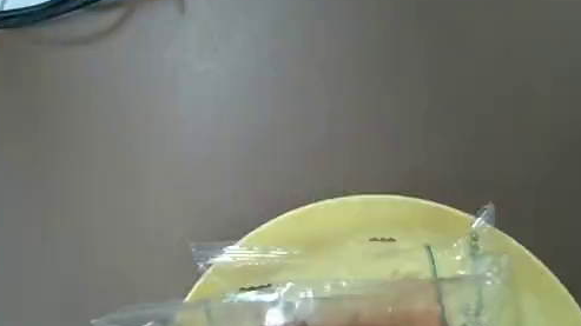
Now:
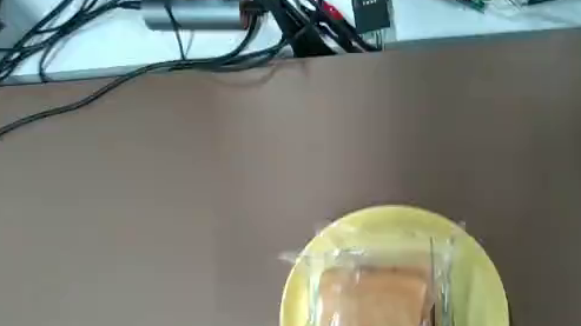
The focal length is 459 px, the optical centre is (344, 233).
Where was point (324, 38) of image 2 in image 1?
out of view
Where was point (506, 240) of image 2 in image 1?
[577, 233]
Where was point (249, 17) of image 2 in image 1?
out of view
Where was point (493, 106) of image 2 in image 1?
[505, 1]
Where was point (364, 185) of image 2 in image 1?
[295, 170]
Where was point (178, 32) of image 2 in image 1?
out of view
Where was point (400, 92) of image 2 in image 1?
[339, 6]
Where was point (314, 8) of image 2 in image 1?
out of view
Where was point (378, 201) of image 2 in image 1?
[324, 195]
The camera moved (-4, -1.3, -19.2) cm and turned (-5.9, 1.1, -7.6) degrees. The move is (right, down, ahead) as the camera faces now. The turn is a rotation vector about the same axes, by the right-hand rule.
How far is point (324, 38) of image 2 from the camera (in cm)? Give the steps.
Same point in image 1: out of view, so can't triangulate
Depth by eye ~ 43.2 cm
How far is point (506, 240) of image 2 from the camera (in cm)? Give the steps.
Same point in image 1: (577, 233)
Lens distortion: small
With the camera's turn undone = (577, 233) rotated by (5.9, -1.1, 7.6) degrees = (568, 216)
Parallax in x = 568 - 506 = 62 px
Pixels from centre = 568 - 344 = 224 px
Depth = (focal length * move right - pixels from centre * move ahead) / parallax = (459 * (-4) - 224 * (-19.2)) / 62 = (-1836 - (-4300.8)) / 62 = 2464.8 / 62 = 39.8 cm
